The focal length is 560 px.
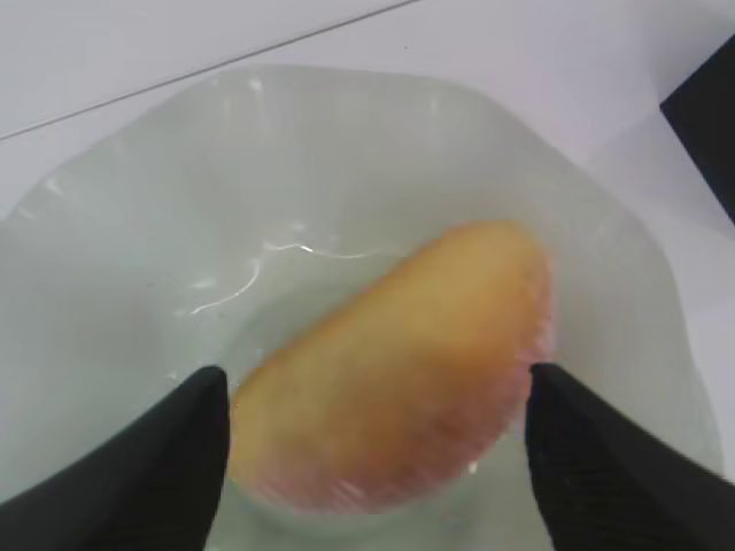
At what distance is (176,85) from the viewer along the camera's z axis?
236 millimetres

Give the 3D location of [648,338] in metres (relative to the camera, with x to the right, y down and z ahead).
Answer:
(0.084, 0.025, 0.170)

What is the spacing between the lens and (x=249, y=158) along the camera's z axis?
19.0cm

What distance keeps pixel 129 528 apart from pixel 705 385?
0.210 meters

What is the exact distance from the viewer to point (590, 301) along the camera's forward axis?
0.179m

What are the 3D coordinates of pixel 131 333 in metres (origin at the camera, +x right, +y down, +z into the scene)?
(-0.081, 0.027, 0.195)

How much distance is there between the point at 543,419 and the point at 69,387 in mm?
146

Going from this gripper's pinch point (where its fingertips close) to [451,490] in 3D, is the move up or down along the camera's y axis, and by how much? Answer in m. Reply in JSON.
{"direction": "down", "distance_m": 0.051}

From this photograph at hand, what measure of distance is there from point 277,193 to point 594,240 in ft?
0.349

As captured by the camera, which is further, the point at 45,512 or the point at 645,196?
the point at 645,196

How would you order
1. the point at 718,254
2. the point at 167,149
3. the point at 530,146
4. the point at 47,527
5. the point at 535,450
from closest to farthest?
the point at 47,527 → the point at 535,450 → the point at 167,149 → the point at 530,146 → the point at 718,254

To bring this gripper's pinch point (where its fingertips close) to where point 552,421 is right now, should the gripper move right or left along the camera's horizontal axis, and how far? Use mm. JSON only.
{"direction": "right", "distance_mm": 31}

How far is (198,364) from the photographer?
0.205 metres

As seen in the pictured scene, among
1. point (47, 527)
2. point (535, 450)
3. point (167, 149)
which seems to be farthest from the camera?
point (167, 149)

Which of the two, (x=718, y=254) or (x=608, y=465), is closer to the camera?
(x=608, y=465)

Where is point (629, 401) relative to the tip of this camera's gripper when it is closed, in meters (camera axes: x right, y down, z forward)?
(0.077, 0.013, 0.052)

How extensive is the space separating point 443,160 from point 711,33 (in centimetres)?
14.9

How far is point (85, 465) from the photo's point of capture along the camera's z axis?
0.080 m

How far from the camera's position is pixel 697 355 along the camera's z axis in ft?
0.709

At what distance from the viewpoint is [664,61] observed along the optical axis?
0.246m

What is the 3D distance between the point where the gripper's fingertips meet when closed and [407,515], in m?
0.097

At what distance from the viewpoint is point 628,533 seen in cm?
7.8

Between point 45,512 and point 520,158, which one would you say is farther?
point 520,158

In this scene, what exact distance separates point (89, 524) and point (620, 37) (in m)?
0.263

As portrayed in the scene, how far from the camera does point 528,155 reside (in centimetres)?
19.7

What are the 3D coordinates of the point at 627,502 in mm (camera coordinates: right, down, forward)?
(35, 34, 78)
